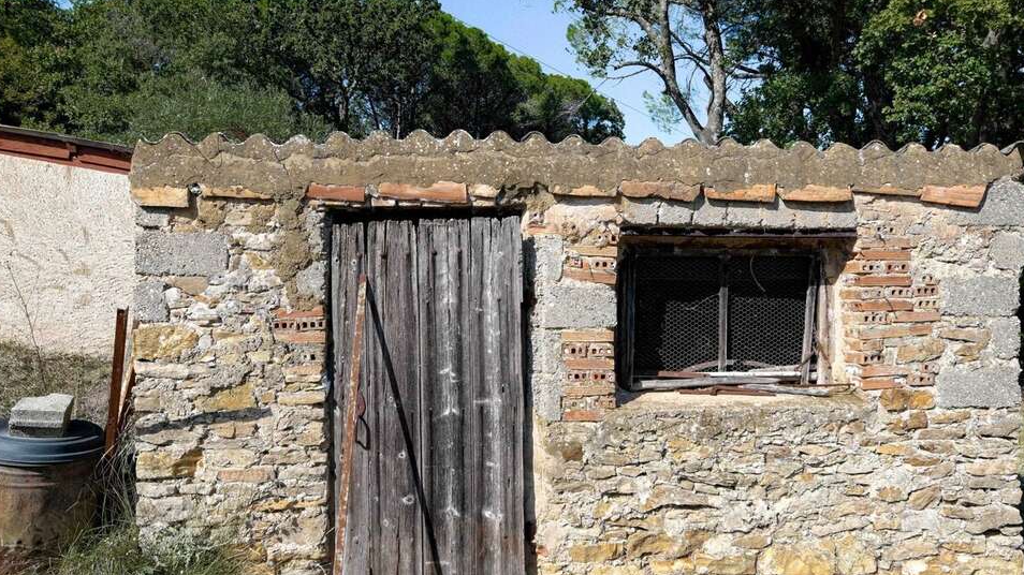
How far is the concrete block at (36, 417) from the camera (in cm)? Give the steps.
Edge pixels: (9, 413), (71, 415)
Actual span ≈ 34.4 cm
Span in the image = √((71 - 9)² + (415 - 413)²) = 62 px
Focal length ≈ 710 px
Distance from the camera = focal length · actual span / span in the image = 710 · 34.4 / 62 = 393.9 cm
